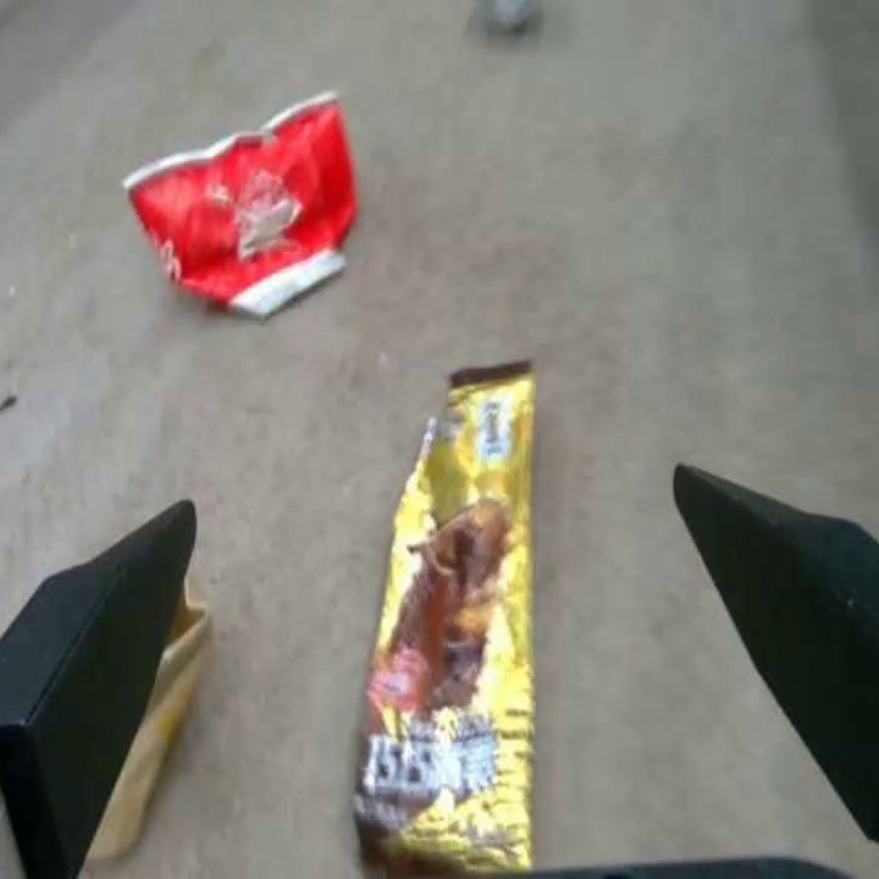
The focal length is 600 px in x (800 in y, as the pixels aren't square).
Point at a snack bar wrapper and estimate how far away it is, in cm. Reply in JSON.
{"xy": [444, 770], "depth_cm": 23.7}
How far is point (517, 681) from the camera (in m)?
0.250
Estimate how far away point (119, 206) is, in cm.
50.3
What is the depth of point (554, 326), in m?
0.386
